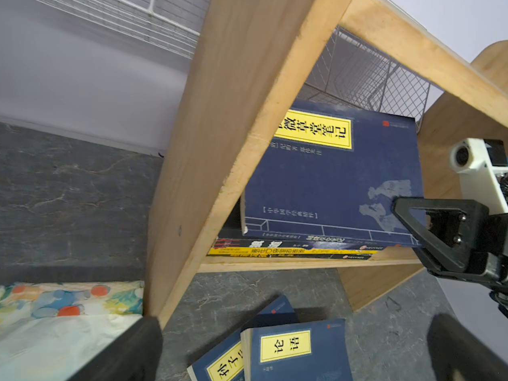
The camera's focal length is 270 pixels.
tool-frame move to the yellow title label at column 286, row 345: left by 0.00 meters, down by 0.30 meters, forward by 0.20 meters
